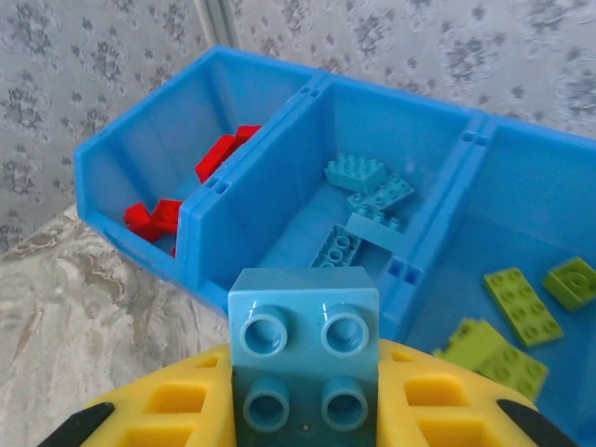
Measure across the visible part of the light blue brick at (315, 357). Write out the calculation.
Real size ≈ 3.1 cm
Edge pixels: (231, 357), (378, 357)
Size in the image = 378 − 231 = 147 px
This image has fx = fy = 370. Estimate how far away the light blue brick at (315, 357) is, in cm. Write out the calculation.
Distance = focal length × real size ÷ size in the image = 370 × 3.1 ÷ 147 = 7.8 cm
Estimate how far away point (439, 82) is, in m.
0.409
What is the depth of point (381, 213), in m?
0.339
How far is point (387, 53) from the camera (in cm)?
42.7
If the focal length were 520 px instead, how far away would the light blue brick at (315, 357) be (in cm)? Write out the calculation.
Distance = focal length × real size ÷ size in the image = 520 × 3.1 ÷ 147 = 11.0 cm
